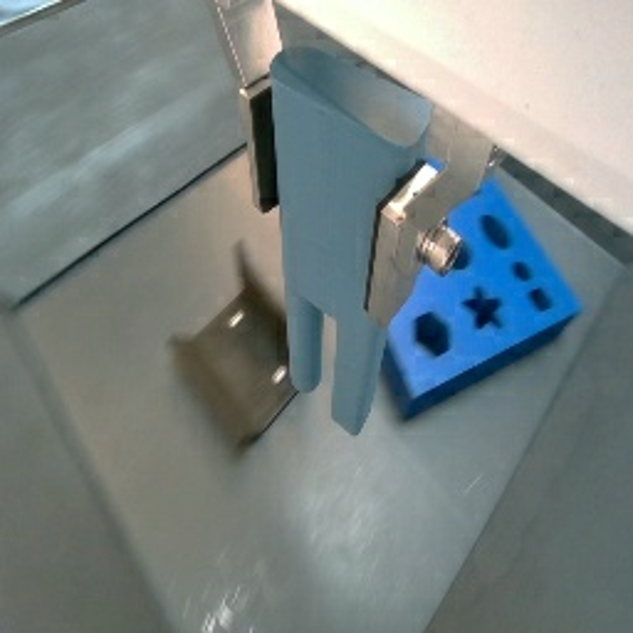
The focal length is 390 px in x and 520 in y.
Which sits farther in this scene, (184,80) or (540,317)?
(184,80)

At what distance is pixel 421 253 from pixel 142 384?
1.290 ft

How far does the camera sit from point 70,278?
48.5cm

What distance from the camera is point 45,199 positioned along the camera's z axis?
0.471m

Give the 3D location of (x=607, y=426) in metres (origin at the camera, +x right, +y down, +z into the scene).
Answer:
(0.295, 0.082, 0.379)

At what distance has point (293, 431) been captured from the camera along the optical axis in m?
0.415

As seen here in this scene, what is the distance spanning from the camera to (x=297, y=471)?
39.8cm

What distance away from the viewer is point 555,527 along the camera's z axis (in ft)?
1.109

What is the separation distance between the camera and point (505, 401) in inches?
17.27

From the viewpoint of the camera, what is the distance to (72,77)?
0.480m

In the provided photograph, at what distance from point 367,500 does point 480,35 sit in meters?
0.367

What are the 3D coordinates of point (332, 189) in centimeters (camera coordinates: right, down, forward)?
(0.8, -3.1, 12.7)

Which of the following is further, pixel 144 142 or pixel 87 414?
pixel 144 142

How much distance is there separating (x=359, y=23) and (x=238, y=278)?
42.4cm

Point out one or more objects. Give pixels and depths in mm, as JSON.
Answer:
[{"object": "board", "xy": [483, 297], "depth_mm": 443}]

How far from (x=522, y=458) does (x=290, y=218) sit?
0.377 metres

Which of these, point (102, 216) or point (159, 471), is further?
point (102, 216)

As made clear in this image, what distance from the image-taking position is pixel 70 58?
0.478 metres
